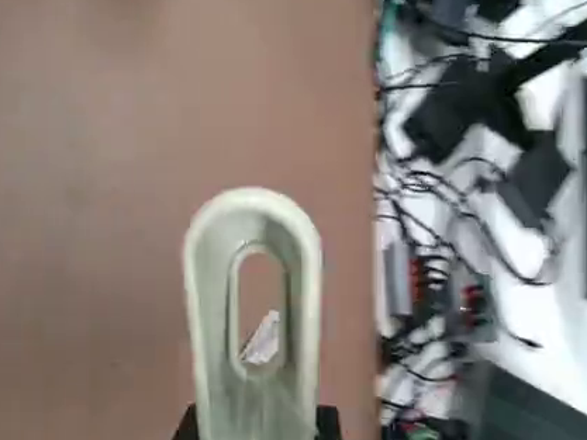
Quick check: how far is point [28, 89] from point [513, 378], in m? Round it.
0.64 meters.
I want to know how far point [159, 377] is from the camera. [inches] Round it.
21 inches.
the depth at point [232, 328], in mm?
137 millimeters.
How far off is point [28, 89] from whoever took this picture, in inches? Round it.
21 inches.
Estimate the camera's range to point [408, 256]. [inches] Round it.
27 inches.
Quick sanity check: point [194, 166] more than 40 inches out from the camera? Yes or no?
No.
